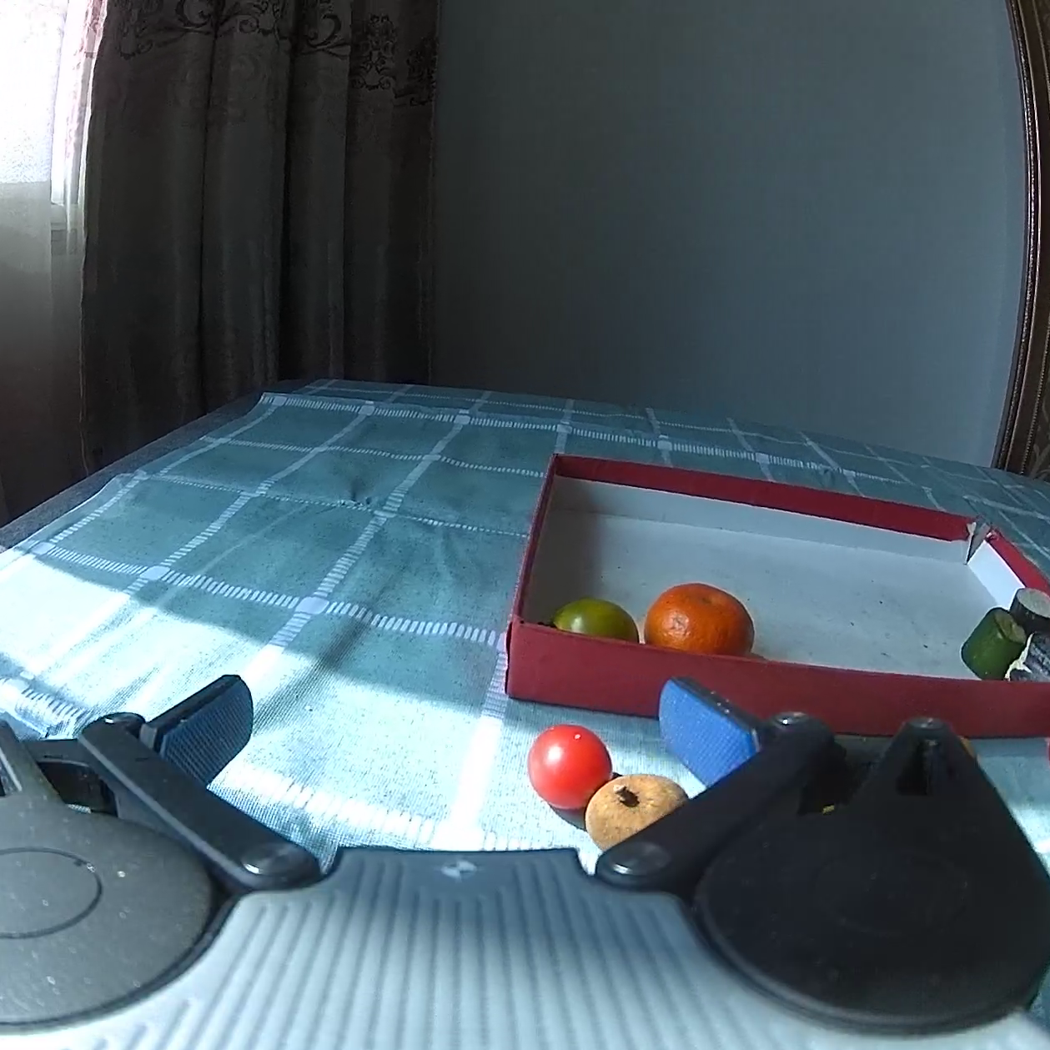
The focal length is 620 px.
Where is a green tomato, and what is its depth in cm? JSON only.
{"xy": [595, 620], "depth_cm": 22.0}
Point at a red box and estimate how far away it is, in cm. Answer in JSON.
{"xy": [766, 497], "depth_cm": 35.9}
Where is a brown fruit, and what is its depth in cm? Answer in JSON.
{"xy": [633, 807], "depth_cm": 15.2}
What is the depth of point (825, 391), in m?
1.073
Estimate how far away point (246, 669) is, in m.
0.229
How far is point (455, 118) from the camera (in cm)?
115.4
